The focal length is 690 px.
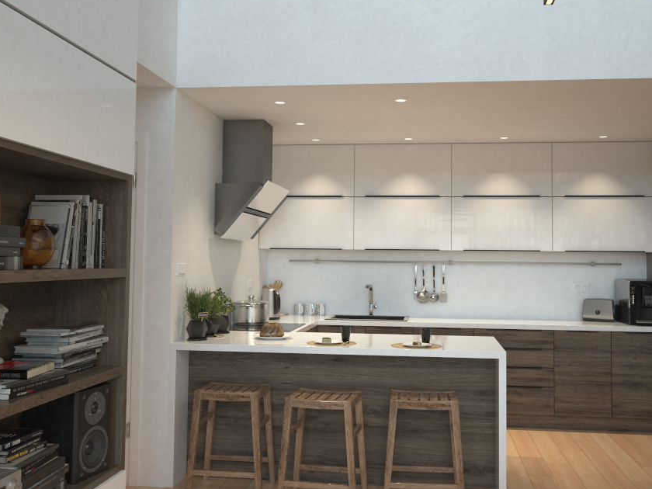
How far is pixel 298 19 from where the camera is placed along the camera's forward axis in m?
4.11

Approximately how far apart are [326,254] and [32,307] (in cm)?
391

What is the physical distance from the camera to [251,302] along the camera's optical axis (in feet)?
17.3

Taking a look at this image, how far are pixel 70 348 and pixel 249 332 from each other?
233 centimetres

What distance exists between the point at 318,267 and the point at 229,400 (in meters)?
2.65

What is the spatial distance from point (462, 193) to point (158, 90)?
2.87m

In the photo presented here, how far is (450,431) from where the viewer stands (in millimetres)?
4029

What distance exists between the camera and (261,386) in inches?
164

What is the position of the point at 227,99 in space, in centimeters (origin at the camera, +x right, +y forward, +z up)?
(-64, 451, 95)

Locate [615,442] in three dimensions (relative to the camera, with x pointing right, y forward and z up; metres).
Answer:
(2.19, 5.18, -1.50)

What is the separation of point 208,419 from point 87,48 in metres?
2.47

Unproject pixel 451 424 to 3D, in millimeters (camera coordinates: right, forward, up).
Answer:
(730, 4012, -1049)

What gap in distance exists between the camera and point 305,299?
650cm

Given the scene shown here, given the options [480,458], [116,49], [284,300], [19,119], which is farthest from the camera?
[284,300]

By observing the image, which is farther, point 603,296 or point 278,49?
point 603,296

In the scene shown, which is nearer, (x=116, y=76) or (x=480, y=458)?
(x=116, y=76)

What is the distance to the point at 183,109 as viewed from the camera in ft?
14.3

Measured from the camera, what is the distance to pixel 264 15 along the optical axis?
4.14 meters

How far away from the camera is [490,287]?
6235 millimetres

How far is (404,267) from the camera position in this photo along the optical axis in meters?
6.36

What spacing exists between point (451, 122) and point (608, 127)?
124 centimetres

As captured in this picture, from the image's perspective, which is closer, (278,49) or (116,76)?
(116,76)

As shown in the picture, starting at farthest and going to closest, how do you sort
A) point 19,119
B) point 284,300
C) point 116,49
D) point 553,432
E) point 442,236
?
point 284,300 > point 442,236 > point 553,432 > point 116,49 > point 19,119
